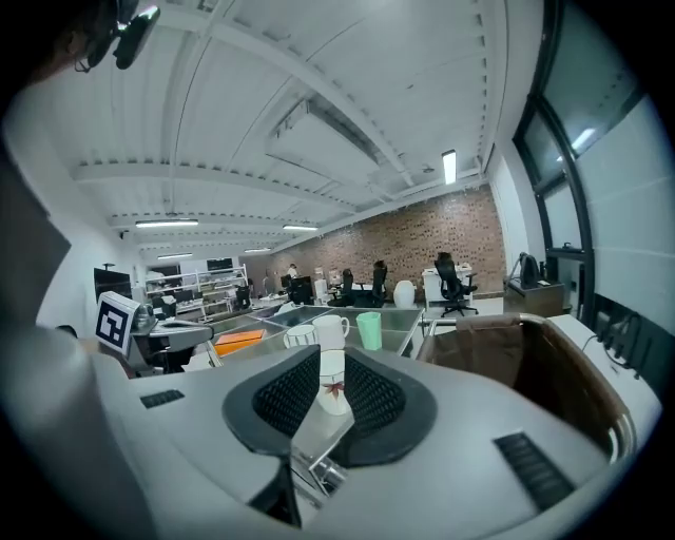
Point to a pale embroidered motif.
No pale embroidered motif in view, so I can't say.
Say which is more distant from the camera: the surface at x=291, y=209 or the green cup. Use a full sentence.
Of the surface at x=291, y=209 and the green cup, the more remote from the camera is the surface at x=291, y=209.
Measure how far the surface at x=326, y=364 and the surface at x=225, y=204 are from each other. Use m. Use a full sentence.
The surface at x=326, y=364 and the surface at x=225, y=204 are 3.90 m apart.
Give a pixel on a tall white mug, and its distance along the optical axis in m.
x=332, y=332, 0.44 m
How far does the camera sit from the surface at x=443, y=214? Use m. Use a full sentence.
The image puts the surface at x=443, y=214 at a depth of 3.20 m.
